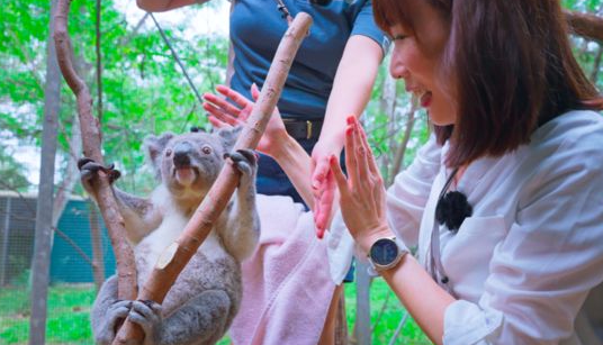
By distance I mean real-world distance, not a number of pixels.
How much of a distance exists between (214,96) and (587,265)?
789mm

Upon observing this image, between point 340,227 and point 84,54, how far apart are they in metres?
2.58

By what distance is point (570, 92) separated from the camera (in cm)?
91

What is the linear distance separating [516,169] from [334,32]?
615 mm

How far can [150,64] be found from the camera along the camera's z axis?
3.39m

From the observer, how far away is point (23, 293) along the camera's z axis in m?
2.32

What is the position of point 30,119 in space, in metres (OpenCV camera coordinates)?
(-1.39, -0.27, 2.69)

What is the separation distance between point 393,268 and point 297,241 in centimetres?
39

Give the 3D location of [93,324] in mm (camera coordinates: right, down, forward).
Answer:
(-376, 275, 951)

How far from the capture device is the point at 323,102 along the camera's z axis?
1366 millimetres

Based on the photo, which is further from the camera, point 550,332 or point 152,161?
point 152,161

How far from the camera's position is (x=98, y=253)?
253 centimetres

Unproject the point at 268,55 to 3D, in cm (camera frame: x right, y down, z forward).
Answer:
(-9, -30, 135)

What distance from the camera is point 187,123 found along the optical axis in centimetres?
330

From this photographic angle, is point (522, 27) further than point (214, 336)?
No

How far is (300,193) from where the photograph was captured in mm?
1262

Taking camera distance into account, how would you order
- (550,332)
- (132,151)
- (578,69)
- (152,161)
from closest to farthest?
1. (550,332)
2. (578,69)
3. (152,161)
4. (132,151)

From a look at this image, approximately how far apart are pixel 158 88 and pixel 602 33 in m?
2.73

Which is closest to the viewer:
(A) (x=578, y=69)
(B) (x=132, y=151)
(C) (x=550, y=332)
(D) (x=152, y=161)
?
(C) (x=550, y=332)

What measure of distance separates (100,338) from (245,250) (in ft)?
1.08

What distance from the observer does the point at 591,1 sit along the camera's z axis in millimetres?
3991

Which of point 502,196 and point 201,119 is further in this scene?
point 201,119

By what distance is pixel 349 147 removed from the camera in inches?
36.7
